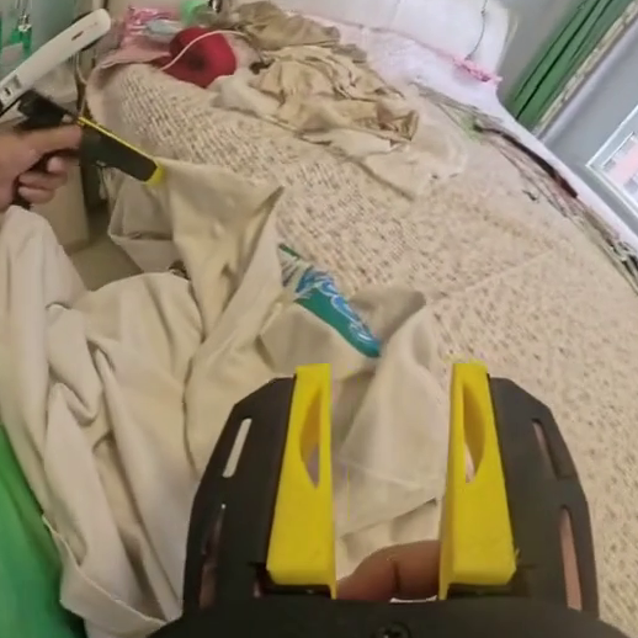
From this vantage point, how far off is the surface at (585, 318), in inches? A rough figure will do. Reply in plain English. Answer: The surface at (585, 318) appears at a camera distance of 20 in.
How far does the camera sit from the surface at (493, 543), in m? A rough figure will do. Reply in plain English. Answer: The surface at (493, 543) lies at roughly 0.05 m from the camera.
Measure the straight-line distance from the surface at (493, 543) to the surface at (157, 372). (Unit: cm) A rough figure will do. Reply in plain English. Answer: The real-world distance between the surface at (493, 543) and the surface at (157, 372) is approximately 27 cm.
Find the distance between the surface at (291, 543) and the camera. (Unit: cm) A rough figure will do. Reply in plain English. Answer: The distance from the camera to the surface at (291, 543) is 6 cm.
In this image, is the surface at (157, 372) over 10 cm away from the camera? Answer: yes
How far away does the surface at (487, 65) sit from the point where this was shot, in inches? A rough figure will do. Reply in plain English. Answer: The surface at (487, 65) has a depth from the camera of 62 in.
